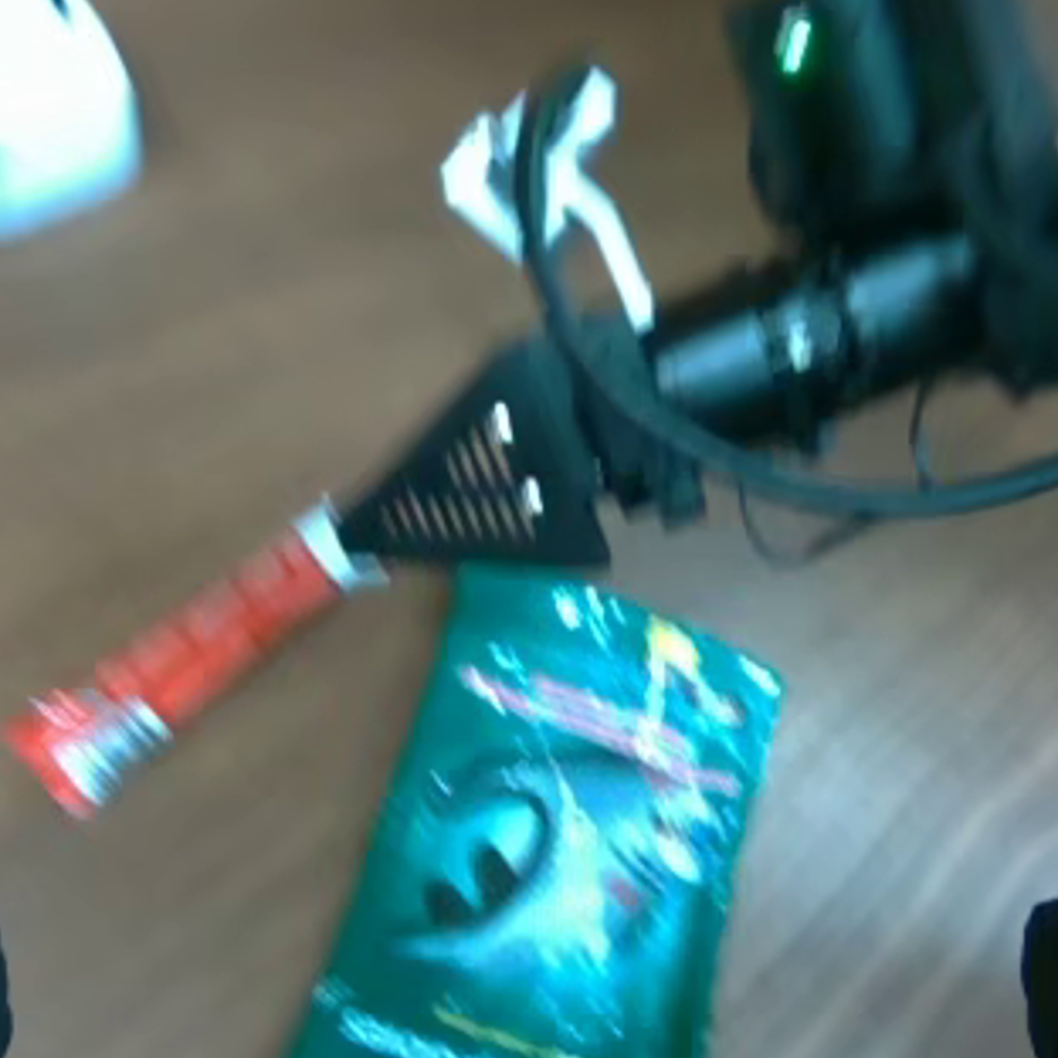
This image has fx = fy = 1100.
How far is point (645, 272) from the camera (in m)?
0.58
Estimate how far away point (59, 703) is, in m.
0.37
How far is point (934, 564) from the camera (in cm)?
53.5
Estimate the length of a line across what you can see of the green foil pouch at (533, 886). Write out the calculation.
Physical size: about 12.8 cm
Endpoints: (367, 856), (723, 922)
Size in pixels = sqrt((723 - 367)^2 + (922 - 856)^2) = 362 px
